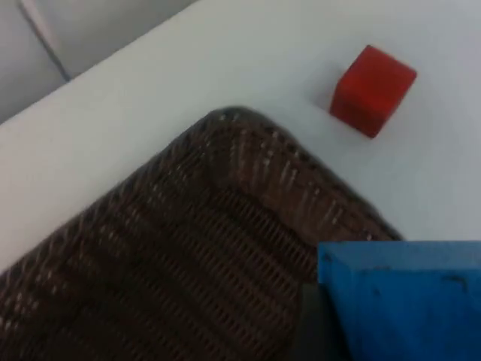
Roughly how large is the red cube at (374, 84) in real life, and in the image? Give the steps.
Actual size ≈ 6.5 cm
Opposite edges: (349, 124), (391, 57)
Size in the image = √((391 − 349)² + (124 − 57)²) = 79 px
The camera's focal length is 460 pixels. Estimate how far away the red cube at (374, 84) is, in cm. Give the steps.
Depth = focal length × actual size ÷ size in the image = 460 × 6.5 ÷ 79 = 37.8 cm
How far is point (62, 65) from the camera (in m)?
0.464
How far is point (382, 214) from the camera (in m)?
0.389
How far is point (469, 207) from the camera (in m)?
0.390
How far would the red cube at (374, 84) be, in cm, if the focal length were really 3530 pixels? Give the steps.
Depth = focal length × actual size ÷ size in the image = 3530 × 6.5 ÷ 79 = 290.4 cm
